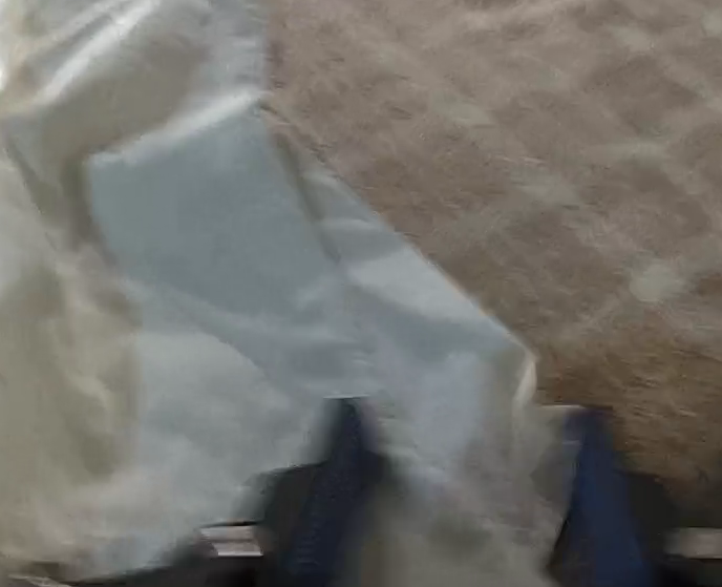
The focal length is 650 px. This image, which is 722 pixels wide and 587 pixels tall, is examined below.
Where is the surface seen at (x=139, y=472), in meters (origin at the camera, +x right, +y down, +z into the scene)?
(-0.043, 0.034, 0.115)

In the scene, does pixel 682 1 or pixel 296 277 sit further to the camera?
pixel 682 1

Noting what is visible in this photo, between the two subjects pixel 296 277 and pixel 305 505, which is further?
pixel 296 277

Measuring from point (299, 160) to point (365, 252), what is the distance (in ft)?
0.116

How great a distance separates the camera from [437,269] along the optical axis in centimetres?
13.7

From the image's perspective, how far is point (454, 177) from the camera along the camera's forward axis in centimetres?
16.2

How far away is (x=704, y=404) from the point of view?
0.117m

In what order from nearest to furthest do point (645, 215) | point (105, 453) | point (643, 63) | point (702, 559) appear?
point (702, 559) < point (105, 453) < point (645, 215) < point (643, 63)

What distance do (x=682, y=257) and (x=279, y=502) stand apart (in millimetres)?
109

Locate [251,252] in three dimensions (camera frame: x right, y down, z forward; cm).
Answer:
(-2.5, -0.9, 14.4)

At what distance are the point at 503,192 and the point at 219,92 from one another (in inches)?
3.56

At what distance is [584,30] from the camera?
8.02 inches

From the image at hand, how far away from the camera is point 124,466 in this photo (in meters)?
0.116

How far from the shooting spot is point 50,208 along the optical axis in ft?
0.496

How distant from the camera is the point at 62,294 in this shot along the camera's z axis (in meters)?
0.137

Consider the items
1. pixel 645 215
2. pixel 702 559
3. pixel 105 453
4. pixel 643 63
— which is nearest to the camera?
pixel 702 559

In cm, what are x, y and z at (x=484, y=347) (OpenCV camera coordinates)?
(2.4, 1.0, 12.3)

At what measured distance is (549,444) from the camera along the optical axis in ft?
0.359

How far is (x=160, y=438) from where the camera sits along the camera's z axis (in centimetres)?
11.9

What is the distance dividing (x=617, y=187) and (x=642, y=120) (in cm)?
3.3

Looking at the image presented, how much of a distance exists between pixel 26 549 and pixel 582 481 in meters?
0.102

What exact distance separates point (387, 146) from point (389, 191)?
18 mm

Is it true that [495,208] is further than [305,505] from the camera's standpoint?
Yes
